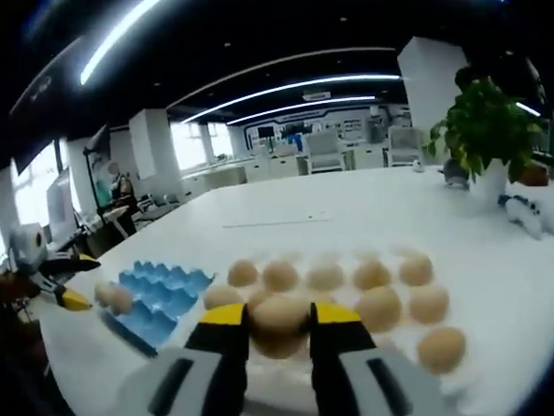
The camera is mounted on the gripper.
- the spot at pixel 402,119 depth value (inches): 197
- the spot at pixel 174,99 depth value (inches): 146
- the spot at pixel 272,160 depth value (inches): 107
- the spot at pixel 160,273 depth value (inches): 12
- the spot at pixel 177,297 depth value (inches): 9
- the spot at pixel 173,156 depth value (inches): 165
